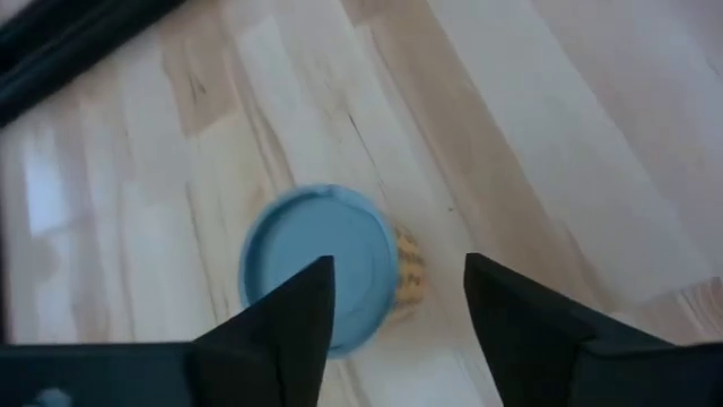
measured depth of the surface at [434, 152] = 192 mm
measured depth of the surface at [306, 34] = 235 mm
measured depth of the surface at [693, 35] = 163 mm
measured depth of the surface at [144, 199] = 252 mm
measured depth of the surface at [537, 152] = 175 mm
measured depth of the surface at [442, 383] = 168 mm
